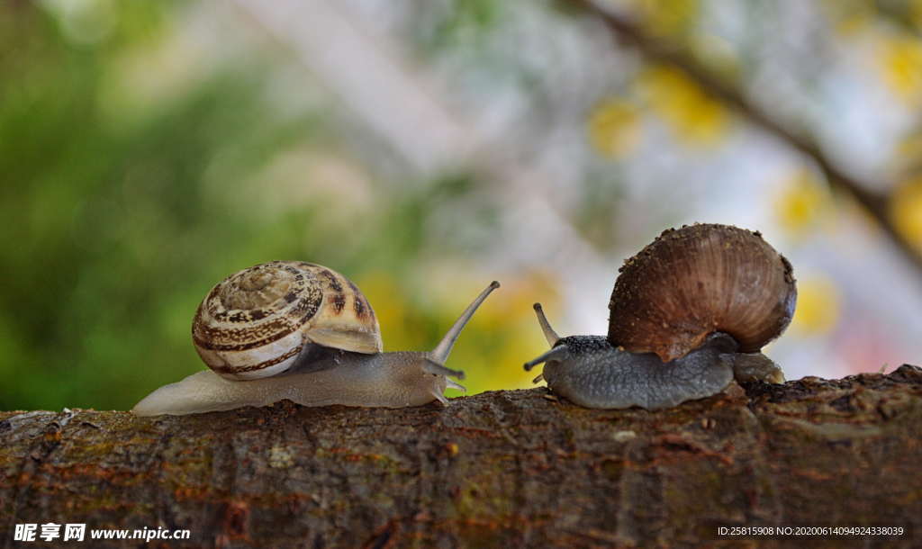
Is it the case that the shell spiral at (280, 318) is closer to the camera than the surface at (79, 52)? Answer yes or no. Yes
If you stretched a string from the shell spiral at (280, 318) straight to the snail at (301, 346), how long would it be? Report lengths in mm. 6 millimetres
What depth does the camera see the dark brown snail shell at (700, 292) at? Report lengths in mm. 145 millimetres
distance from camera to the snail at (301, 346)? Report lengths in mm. 162 millimetres
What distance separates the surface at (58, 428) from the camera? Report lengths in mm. 142 millimetres
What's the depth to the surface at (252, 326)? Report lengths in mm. 156 millimetres
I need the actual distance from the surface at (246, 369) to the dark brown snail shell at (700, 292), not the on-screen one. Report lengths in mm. 66 millimetres
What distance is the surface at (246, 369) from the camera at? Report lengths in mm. 157 millimetres
